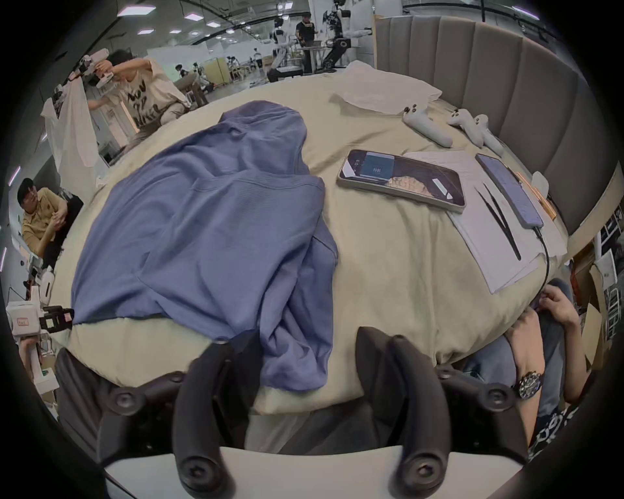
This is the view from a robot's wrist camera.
How far does point x=243, y=122 sit from point x=304, y=116?
Options: 5.7cm | 3.9cm | 12.7cm | 8.5cm
-> 12.7cm
Camera-to-point x=243, y=122 range?
Options: 19.2cm | 49.6cm | 30.8cm | 79.8cm
-> 30.8cm
Quick one: depth of point x=229, y=197?
Options: 8.9cm | 4.7cm | 16.8cm
-> 16.8cm
